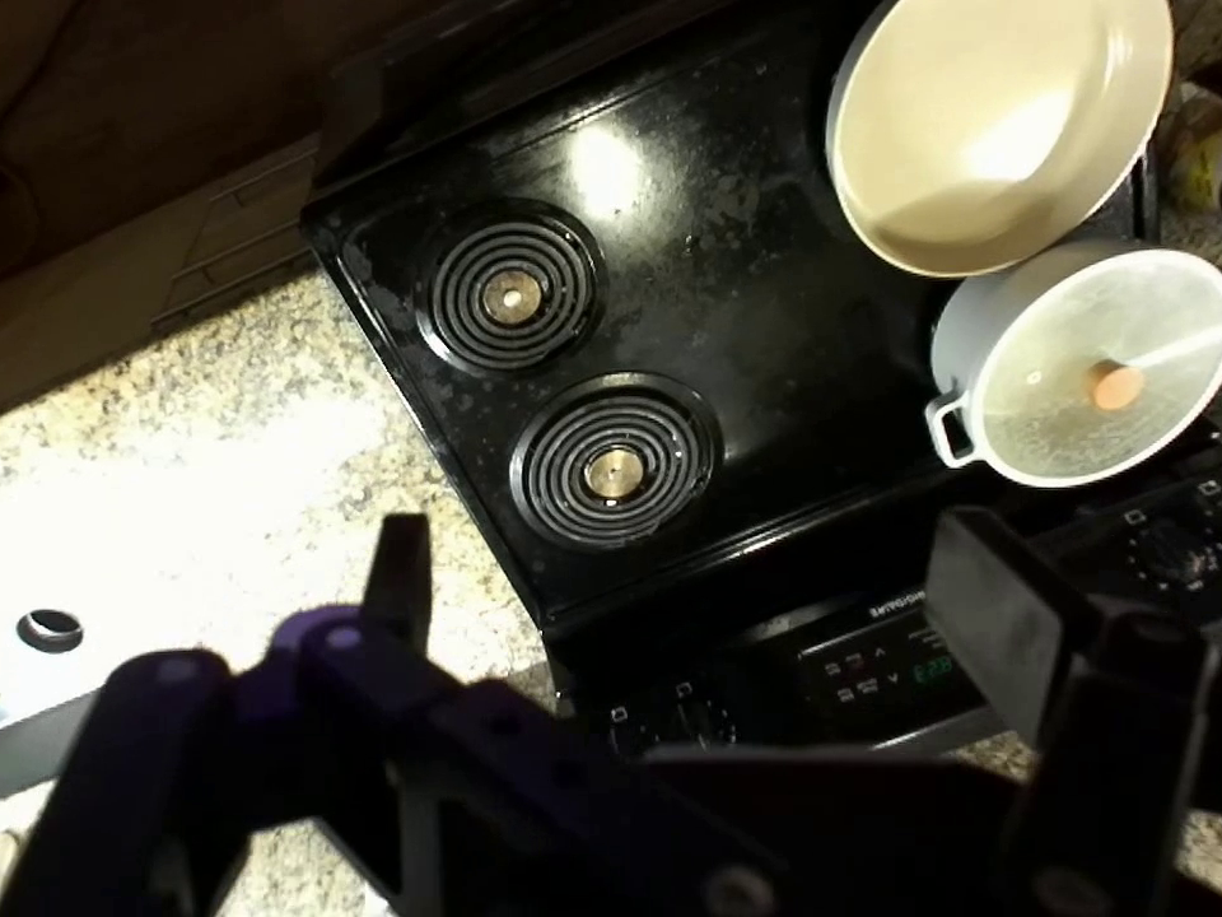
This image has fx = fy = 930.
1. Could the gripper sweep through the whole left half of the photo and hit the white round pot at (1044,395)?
No.
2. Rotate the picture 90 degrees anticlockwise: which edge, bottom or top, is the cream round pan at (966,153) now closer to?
Top.
